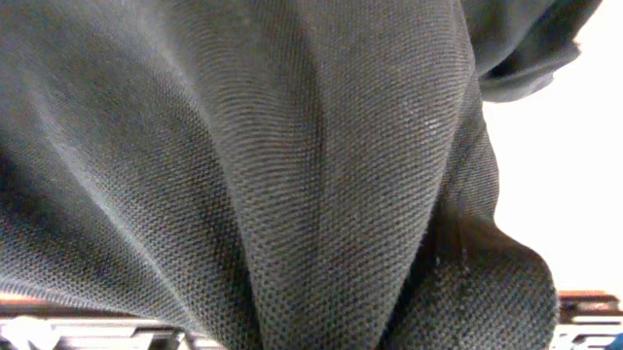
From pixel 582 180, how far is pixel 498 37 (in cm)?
11.8

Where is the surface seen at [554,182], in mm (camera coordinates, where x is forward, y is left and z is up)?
(198, -156, -5)

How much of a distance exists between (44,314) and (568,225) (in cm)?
41.5

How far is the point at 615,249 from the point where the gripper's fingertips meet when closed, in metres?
0.268

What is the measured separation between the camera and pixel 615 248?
233mm

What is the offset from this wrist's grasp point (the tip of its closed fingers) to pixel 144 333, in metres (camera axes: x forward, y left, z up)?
(0.174, 0.141, -0.103)

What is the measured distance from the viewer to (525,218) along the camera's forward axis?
21.6 cm

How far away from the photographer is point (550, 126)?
0.575ft

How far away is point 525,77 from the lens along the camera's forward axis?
0.523 ft

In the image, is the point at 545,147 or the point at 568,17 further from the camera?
the point at 545,147

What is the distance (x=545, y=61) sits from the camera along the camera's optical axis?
0.155 m

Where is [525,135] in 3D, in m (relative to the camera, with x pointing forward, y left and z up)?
(0.179, -0.124, 0.022)

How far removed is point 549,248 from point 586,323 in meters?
0.094

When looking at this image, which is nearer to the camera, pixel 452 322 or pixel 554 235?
pixel 452 322

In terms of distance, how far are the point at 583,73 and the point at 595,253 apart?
156mm

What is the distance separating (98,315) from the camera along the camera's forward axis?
0.859 ft

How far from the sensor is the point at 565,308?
0.875ft

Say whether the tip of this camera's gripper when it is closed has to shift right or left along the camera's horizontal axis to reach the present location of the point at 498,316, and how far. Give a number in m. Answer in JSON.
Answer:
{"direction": "right", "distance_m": 0.034}

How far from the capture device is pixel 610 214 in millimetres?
213

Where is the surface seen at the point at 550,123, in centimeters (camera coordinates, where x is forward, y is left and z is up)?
(17.5, -13.5, 2.8)

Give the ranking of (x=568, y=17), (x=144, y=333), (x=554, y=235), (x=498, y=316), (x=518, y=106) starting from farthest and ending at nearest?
(x=144, y=333) → (x=554, y=235) → (x=518, y=106) → (x=568, y=17) → (x=498, y=316)

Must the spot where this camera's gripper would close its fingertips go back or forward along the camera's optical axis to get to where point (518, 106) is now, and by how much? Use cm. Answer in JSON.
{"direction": "forward", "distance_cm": 7.4}

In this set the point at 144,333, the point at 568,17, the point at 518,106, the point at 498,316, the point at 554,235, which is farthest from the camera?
the point at 144,333

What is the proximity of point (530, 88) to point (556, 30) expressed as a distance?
28 millimetres

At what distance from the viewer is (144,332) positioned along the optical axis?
0.879 feet

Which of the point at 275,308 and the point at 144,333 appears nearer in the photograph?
the point at 275,308

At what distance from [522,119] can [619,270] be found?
18.2 cm
